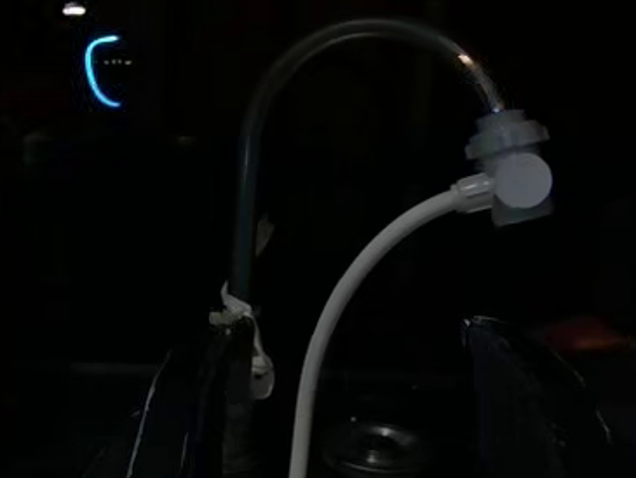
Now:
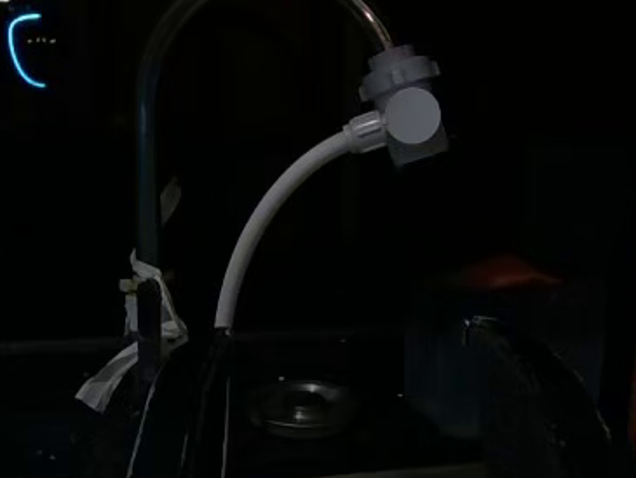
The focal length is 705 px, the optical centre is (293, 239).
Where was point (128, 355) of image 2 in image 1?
hidden
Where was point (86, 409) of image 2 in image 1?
hidden
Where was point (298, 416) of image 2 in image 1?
[371, 459]
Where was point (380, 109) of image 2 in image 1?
[489, 171]
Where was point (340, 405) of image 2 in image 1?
[413, 453]
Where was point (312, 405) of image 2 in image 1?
[385, 450]
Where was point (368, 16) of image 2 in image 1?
[479, 77]
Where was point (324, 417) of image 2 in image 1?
[397, 464]
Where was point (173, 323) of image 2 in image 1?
[260, 359]
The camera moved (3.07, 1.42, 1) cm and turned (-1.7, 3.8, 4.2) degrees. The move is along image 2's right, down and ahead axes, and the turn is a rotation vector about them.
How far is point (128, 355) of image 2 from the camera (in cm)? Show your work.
In image 1: hidden, so can't triangulate
Depth ≈ 44.5 cm
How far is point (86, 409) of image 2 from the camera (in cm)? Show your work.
In image 1: hidden, so can't triangulate
Depth ≈ 53.6 cm
